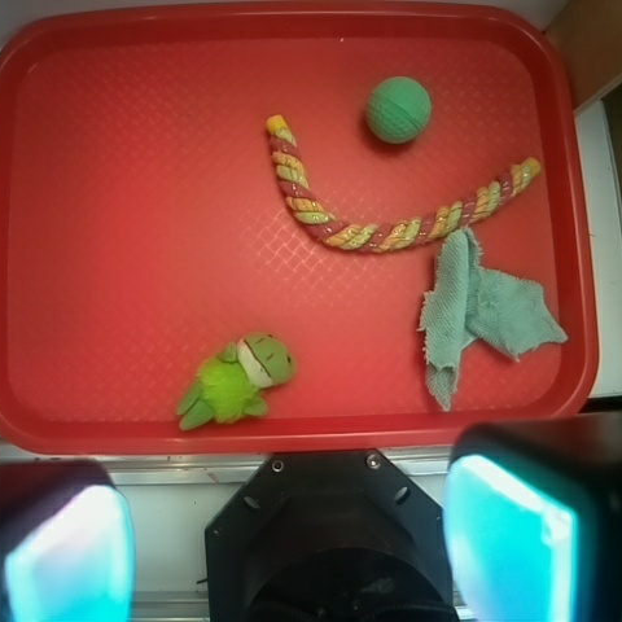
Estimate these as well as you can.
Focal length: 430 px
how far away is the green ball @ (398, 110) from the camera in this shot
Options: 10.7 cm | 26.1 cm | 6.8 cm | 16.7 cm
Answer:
26.1 cm
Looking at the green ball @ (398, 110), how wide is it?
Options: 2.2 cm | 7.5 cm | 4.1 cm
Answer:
4.1 cm
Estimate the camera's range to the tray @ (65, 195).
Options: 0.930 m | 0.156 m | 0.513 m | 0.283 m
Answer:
0.283 m
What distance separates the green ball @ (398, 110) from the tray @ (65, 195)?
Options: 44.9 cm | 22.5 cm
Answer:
22.5 cm
